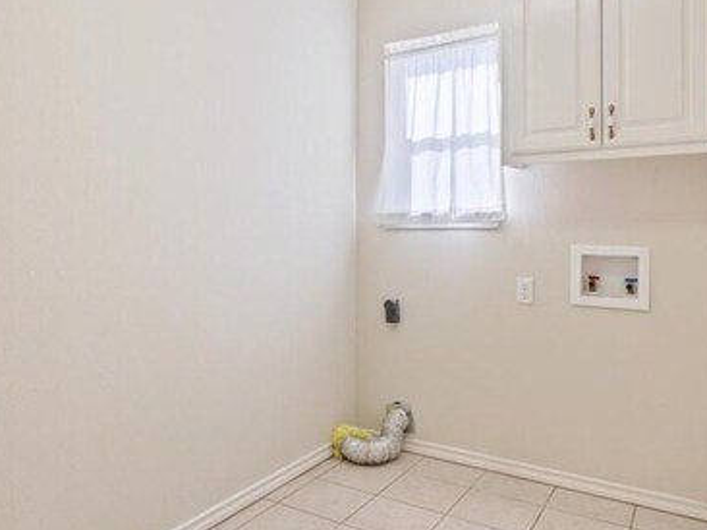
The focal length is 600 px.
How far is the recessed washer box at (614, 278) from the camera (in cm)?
262.7
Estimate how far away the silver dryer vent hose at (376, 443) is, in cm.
301.2
